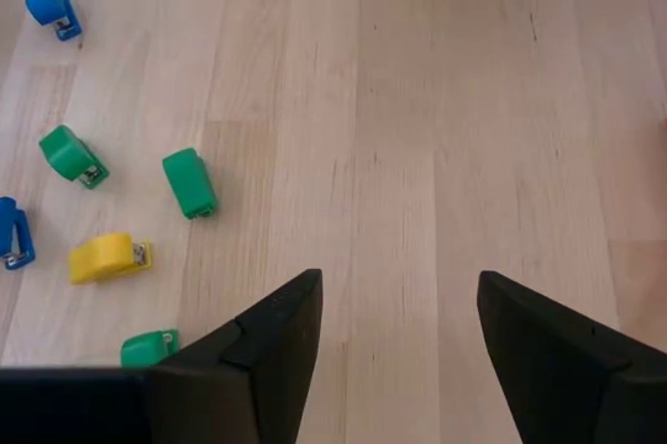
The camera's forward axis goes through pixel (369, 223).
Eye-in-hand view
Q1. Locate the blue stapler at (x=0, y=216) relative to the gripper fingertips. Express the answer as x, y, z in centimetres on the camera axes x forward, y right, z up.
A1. 10.8, -21.1, 2.1

